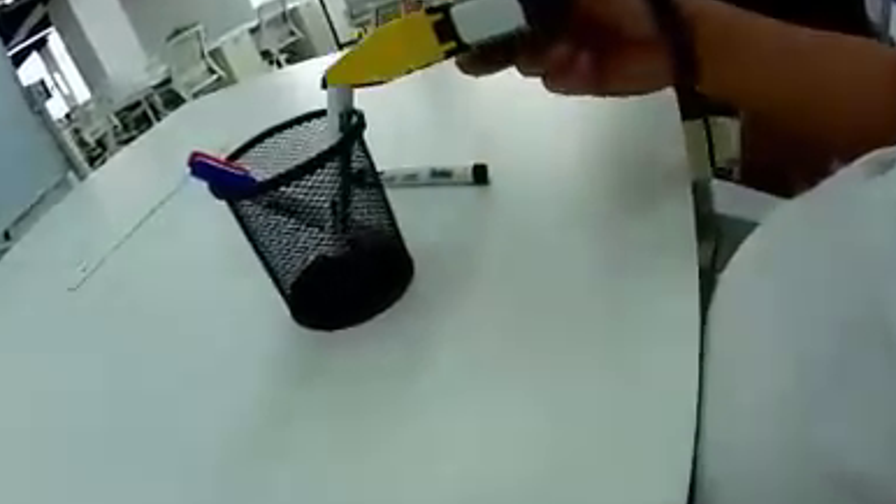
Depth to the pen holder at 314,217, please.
23.0 cm
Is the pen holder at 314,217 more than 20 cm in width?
No
